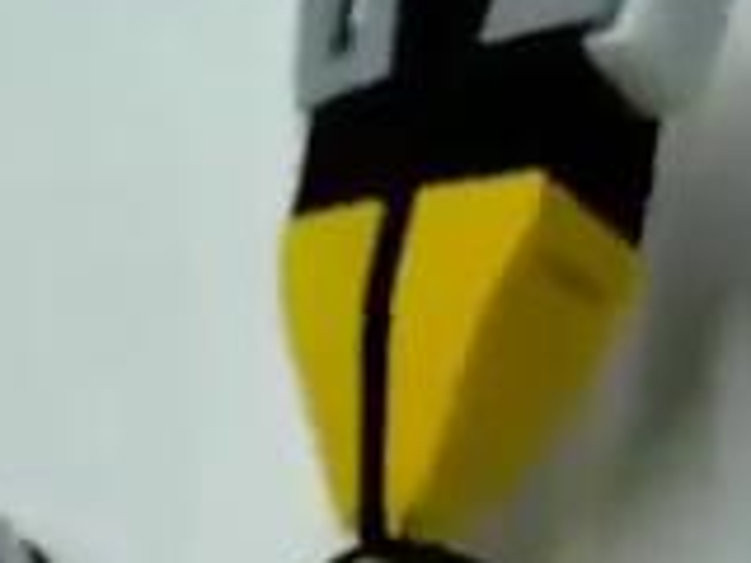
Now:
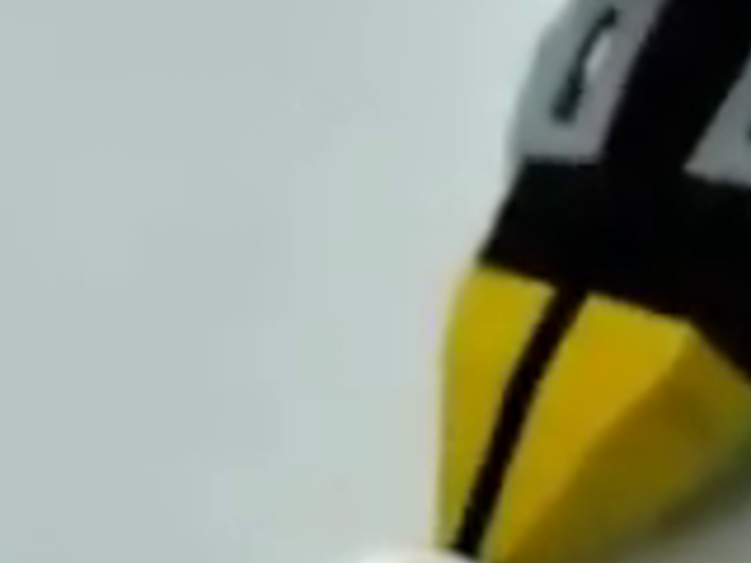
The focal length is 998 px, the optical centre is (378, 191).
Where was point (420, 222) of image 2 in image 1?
[36, 206]
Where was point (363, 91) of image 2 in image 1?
[18, 87]
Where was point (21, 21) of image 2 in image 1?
out of view
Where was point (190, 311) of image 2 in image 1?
out of view
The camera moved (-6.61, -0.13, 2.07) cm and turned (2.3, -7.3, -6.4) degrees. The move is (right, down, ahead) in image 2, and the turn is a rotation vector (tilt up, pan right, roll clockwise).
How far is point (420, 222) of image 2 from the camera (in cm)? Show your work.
Same point in image 1: (36, 206)
Lens distortion: too large to triangulate
Depth by eye ~ 23.4 cm
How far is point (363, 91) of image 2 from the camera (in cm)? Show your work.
Same point in image 1: (18, 87)
Lens distortion: too large to triangulate
Depth by eye ~ 28.9 cm
